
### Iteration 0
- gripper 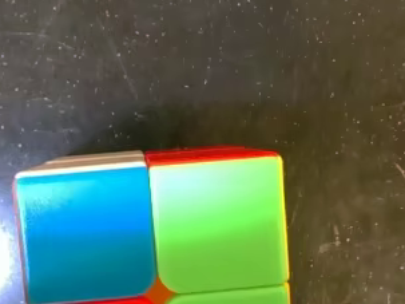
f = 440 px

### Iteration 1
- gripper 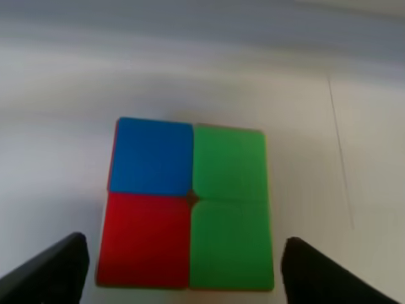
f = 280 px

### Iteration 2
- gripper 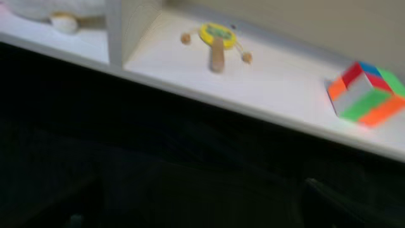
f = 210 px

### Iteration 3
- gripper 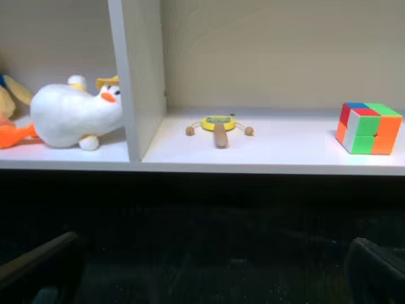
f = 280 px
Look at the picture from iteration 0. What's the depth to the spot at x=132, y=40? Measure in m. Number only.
0.126
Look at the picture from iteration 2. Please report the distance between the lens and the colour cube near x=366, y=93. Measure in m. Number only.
0.216
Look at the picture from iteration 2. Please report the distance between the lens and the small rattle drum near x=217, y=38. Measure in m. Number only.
0.268
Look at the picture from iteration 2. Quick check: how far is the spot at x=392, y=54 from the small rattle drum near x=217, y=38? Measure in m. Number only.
0.315
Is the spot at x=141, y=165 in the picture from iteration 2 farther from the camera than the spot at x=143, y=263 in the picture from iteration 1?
Yes
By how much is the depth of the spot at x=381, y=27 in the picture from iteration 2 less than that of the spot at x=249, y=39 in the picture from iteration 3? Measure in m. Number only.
0.098
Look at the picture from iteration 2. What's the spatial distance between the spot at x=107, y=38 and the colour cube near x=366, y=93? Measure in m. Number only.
0.261
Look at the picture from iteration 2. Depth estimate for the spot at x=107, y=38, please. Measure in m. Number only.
0.179
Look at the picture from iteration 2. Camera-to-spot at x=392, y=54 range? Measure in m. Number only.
0.352
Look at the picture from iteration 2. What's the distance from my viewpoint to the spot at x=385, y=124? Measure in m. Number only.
0.269
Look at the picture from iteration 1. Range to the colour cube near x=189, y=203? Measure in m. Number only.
0.087
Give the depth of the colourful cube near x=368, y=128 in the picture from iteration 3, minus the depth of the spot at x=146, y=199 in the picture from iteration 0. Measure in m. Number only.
0.228
